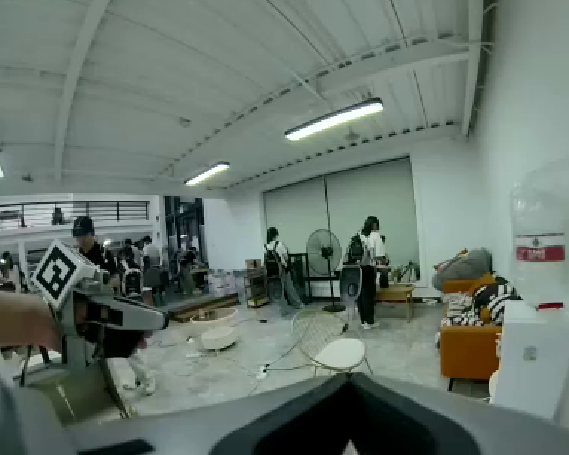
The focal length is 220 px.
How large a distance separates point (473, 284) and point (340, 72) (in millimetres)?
2801

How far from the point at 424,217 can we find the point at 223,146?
3320mm

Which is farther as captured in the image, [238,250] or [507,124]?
[238,250]

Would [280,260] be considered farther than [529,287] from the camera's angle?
Yes

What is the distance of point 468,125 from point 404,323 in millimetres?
2953

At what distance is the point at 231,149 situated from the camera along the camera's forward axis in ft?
12.065

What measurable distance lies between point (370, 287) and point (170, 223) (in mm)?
5955

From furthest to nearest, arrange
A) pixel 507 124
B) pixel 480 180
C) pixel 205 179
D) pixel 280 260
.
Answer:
pixel 205 179, pixel 280 260, pixel 480 180, pixel 507 124

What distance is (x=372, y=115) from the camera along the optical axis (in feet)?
9.251

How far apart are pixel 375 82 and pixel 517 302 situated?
95.36 inches

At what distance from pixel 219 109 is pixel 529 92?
9.507 ft

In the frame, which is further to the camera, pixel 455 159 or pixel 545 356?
pixel 455 159

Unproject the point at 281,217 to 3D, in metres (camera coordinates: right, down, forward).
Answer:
(-0.071, -0.219, 5.163)

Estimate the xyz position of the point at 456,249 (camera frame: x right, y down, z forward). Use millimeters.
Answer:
(2572, 257, 2738)

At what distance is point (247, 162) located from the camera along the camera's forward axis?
441.7cm

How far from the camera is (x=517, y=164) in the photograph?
3.625 ft

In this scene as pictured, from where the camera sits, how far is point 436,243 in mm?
2967

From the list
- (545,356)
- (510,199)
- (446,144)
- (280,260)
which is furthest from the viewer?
(280,260)

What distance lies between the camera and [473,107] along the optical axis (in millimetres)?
2064

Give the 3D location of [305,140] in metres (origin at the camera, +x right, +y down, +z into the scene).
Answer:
(0.291, -1.402, 3.606)

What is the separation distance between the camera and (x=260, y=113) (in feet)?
8.771

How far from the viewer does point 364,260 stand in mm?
2490

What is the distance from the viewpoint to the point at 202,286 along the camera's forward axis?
5.961 m
